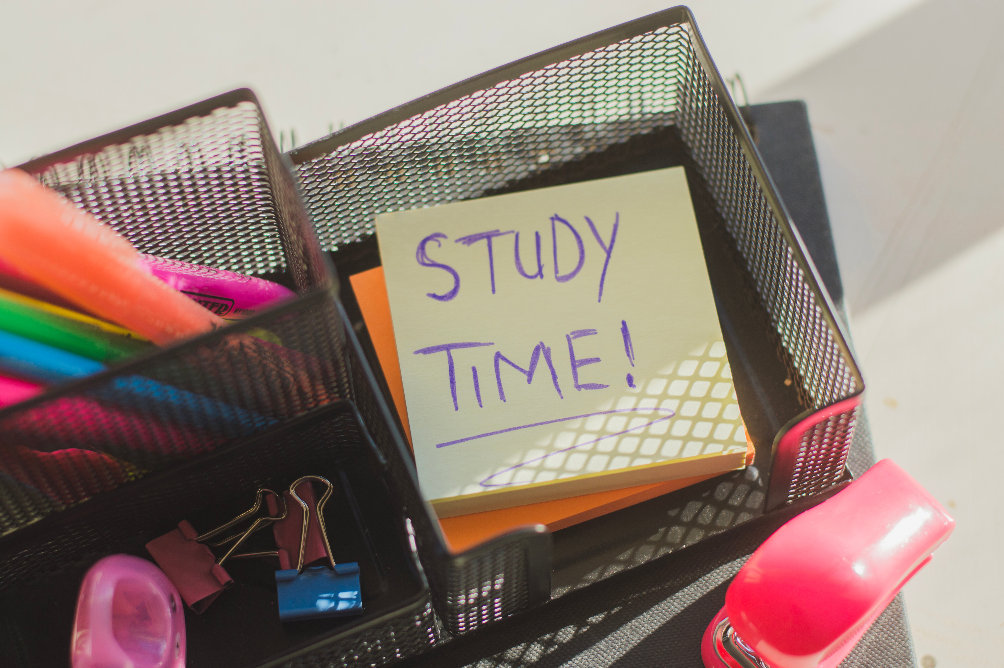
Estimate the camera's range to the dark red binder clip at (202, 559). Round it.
23 cm
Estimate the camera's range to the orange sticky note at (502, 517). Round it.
23 cm
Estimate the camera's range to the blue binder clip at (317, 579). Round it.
22 cm
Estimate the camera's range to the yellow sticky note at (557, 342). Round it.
24 cm
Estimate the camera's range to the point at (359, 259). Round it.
27 cm
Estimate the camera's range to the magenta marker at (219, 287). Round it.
23 cm
